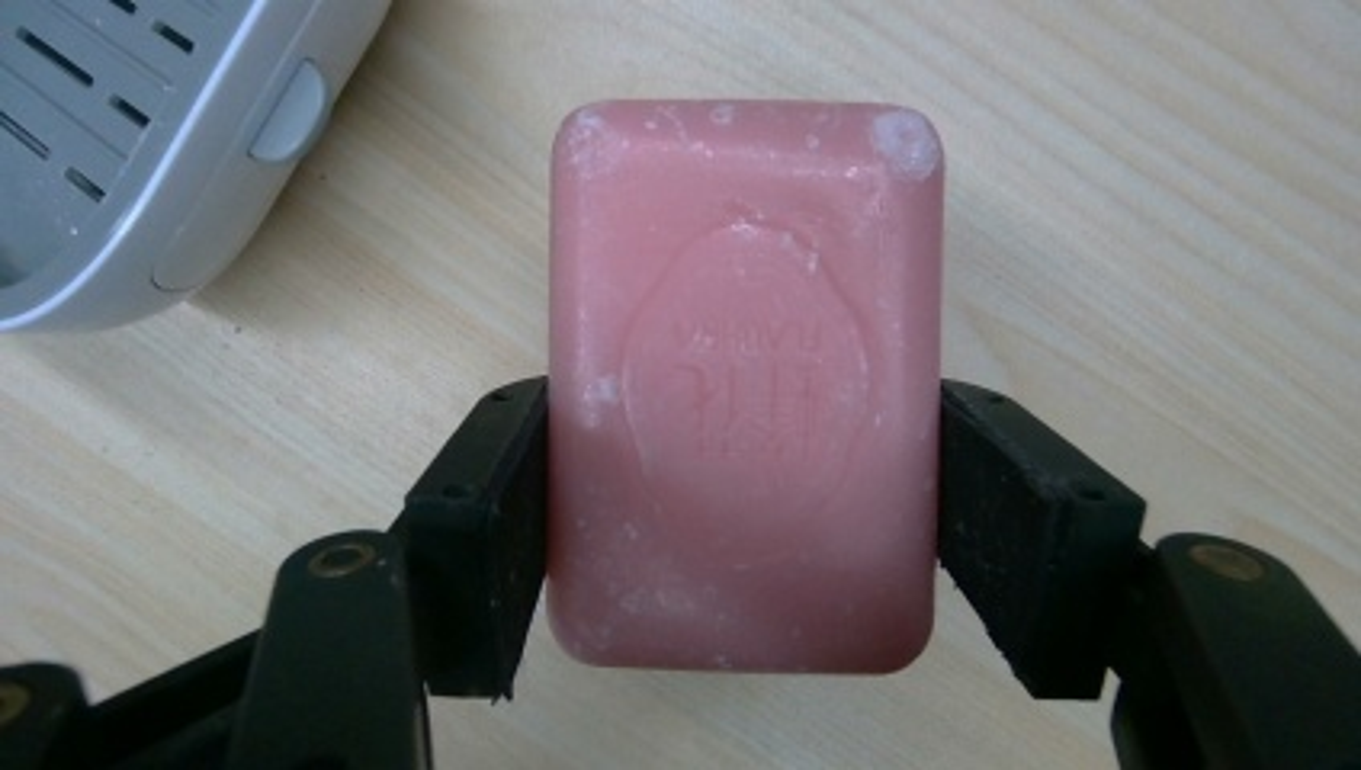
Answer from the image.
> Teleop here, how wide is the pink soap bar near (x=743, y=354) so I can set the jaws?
Probably around 4.8cm.
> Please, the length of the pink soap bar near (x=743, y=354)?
7.0cm end to end.
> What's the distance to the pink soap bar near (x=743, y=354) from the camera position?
It's about 8.5cm away.
